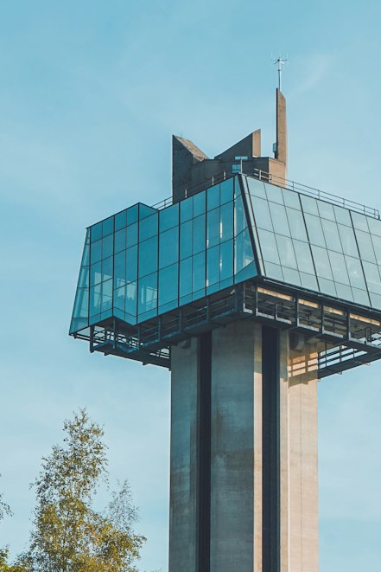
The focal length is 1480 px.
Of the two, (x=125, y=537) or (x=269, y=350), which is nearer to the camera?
(x=125, y=537)

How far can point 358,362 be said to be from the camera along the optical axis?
78.4 metres

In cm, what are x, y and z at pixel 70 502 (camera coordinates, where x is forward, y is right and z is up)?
(4572, -373, -669)

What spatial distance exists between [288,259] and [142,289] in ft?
27.4

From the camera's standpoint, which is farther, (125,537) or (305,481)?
(305,481)

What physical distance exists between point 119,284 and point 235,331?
23.8 feet

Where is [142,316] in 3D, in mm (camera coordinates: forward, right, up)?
(76573, -2444, -1565)

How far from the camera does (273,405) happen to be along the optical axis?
74.6 m

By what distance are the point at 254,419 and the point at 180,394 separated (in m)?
5.01

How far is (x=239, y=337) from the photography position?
245ft

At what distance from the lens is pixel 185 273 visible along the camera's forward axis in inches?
2946

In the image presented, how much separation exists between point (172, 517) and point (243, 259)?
13314 mm

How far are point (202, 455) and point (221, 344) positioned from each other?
5.73m

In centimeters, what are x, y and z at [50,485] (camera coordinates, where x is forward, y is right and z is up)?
(4614, -438, -623)

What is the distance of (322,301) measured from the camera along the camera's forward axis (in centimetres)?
7454

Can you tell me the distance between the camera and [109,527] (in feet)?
150

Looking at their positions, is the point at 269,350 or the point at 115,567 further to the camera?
the point at 269,350

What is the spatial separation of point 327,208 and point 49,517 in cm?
3620

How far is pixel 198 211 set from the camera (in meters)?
75.4

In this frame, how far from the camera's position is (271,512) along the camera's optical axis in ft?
236

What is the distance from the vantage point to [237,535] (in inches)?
2766
